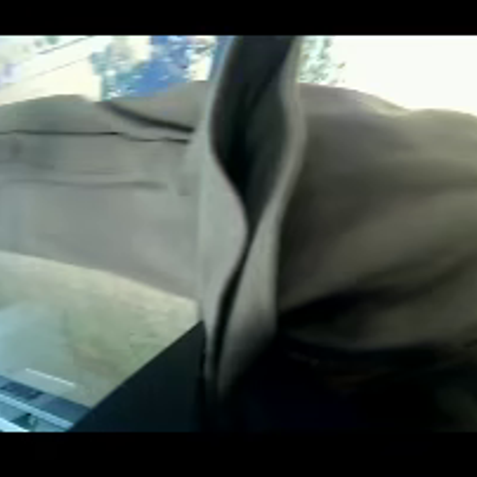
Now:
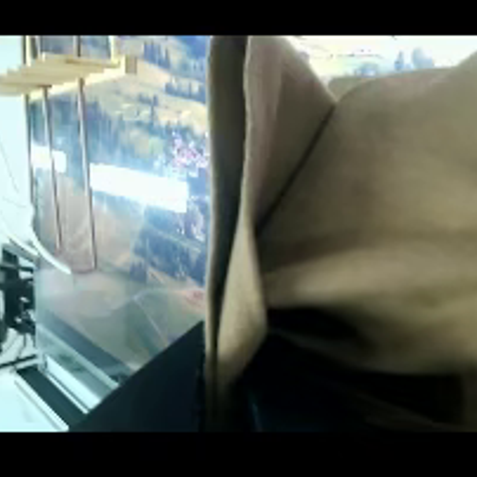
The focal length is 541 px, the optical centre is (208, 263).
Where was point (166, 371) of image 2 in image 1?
on the gripper
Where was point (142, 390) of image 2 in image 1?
on the gripper
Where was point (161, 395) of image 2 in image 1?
on the gripper
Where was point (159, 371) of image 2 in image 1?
on the gripper
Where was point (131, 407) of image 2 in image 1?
on the gripper
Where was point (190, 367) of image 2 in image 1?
on the gripper
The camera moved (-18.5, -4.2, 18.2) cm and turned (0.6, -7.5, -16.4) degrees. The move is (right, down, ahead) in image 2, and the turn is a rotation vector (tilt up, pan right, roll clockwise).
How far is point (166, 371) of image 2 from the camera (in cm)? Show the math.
In image 1: it moves with the camera, so can't triangulate
Depth ≈ 12.5 cm
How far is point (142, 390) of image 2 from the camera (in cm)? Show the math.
In image 1: it moves with the camera, so can't triangulate
Depth ≈ 11.6 cm
